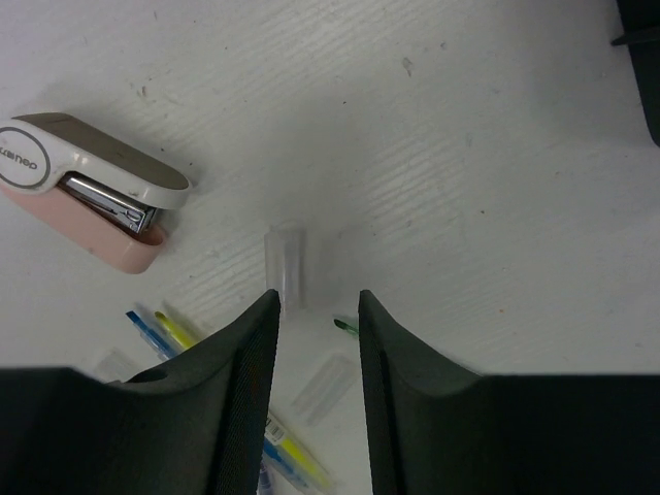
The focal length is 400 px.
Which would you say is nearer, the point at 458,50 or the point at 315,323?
the point at 458,50

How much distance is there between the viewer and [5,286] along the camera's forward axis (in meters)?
0.181

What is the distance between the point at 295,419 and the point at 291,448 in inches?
0.70

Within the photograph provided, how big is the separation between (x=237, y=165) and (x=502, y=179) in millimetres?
110

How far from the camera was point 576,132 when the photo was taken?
6.34 inches

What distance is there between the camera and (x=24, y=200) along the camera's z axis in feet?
0.468

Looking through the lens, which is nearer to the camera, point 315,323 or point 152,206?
point 152,206

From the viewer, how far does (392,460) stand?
2.71 inches

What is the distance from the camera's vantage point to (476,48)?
0.490ft

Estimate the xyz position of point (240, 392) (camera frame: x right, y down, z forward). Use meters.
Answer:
(-0.021, 0.032, 0.089)

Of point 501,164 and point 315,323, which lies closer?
point 501,164

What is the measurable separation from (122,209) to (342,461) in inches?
6.89

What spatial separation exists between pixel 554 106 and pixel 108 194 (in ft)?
0.571

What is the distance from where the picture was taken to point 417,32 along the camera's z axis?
0.482 ft

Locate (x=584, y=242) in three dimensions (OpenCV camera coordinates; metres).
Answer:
(0.111, -0.004, 0.179)

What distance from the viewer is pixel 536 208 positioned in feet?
0.567

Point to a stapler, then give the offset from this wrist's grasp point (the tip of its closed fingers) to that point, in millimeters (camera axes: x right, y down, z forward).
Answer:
(88,190), offset (-83, -46, -3)

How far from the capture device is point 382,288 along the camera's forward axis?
0.608 ft

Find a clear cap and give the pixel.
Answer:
(284, 266)
